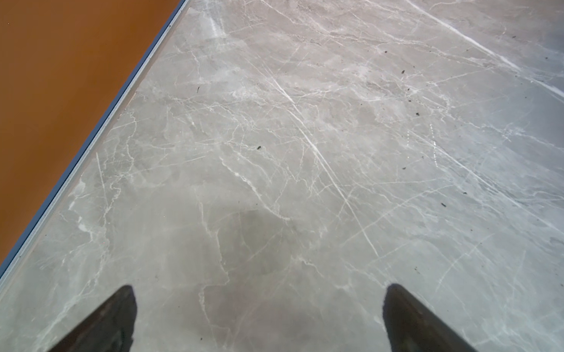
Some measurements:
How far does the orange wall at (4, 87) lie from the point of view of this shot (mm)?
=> 209 mm
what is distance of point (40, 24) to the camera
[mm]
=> 228 mm
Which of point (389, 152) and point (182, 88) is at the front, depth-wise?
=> point (389, 152)
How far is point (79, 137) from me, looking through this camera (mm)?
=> 293 mm
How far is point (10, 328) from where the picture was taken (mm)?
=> 182 mm
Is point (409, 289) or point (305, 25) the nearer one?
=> point (409, 289)
